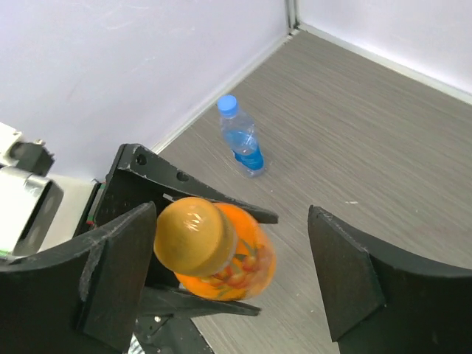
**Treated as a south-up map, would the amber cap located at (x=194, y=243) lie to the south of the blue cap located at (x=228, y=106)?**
no

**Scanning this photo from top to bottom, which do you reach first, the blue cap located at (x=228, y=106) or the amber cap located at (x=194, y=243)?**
the blue cap

